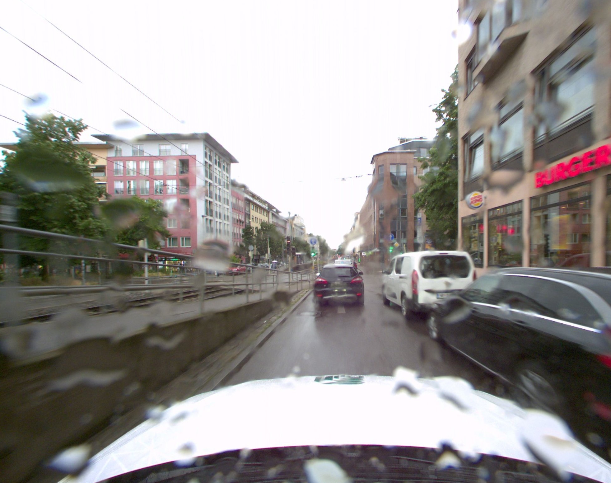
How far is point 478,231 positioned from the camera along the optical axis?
38.4ft

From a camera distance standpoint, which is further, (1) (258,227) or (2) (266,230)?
(1) (258,227)

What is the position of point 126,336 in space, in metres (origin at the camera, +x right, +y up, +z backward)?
(-1.69, -0.90, -3.02)

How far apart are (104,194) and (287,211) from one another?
1387 inches

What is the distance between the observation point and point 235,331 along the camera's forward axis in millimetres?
5952

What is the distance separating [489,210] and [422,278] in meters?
5.69

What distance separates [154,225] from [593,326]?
42064 millimetres

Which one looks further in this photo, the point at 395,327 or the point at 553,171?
the point at 553,171

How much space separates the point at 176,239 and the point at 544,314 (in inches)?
2027

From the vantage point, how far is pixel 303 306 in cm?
1038

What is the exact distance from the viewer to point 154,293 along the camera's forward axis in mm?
17536

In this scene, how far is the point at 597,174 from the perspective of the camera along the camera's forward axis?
5.98 meters

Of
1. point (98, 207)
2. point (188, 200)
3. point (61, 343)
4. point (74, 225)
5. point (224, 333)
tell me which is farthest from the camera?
point (188, 200)

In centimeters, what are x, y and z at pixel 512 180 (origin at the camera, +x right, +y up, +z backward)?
(664, 193, -918)

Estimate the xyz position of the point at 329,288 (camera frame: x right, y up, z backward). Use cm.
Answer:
(81, -154, -993)

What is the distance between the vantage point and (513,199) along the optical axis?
909cm

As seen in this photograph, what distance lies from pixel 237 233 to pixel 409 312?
5964 cm

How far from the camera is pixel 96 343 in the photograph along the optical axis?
271cm

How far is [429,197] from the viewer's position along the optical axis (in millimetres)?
26296

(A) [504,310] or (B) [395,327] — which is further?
(B) [395,327]

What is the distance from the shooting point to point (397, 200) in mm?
44664

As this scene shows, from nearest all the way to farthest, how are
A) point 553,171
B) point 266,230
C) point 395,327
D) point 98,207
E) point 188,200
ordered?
point 395,327, point 553,171, point 98,207, point 188,200, point 266,230

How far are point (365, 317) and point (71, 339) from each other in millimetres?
6528
